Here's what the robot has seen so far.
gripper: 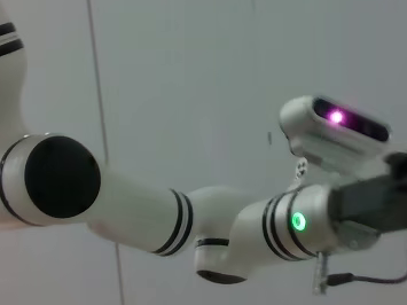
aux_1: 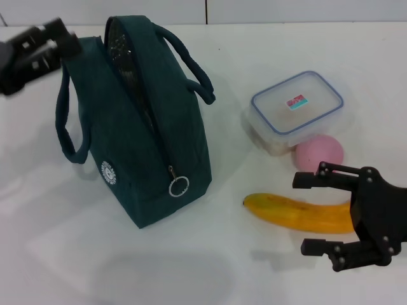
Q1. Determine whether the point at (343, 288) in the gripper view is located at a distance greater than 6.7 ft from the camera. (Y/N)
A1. N.

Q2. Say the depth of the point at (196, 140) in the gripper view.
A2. 5.0 ft.

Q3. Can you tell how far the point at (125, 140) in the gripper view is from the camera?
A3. 5.1 ft.

